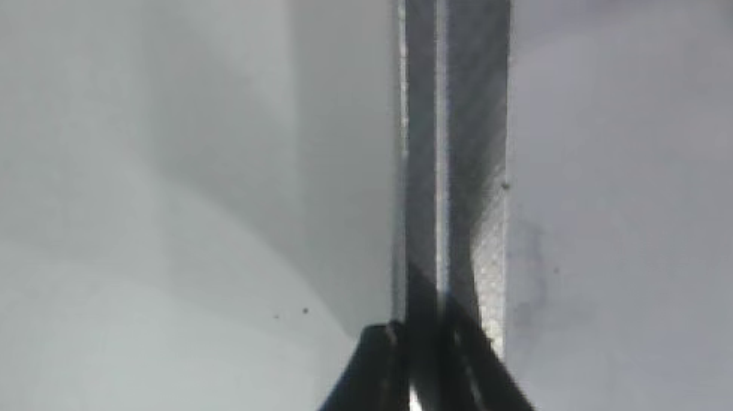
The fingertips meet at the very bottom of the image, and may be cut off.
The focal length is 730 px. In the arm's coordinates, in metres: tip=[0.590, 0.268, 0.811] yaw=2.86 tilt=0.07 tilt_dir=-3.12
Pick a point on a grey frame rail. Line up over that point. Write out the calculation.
Grey frame rail: pixel (455, 121)
Where the gripper would land: (421, 366)
Offset right in the picture ~ 0.005 m
Offset up in the picture ~ 0.045 m
Picture right, in the arm's axes = (cos(yaw), sin(yaw)) = (cos(2.86), sin(2.86)) = (-0.961, 0.278)
Picture up, in the arm's axes = (-sin(yaw), cos(yaw)) = (-0.278, -0.961)
Move = offset right * picture right + offset up * picture up = 0.005 * (-0.961, 0.278) + 0.045 * (-0.278, -0.961) = (-0.017, -0.042) m
Goal = tip + move = (0.590, 0.268) + (-0.017, -0.042) = (0.573, 0.226) m
Distance to move = sqrt((-0.017)**2 + (-0.042)**2) = 0.045 m
Lined up before the move (within 0.02 m)? 0.045 >= 0.02, so no
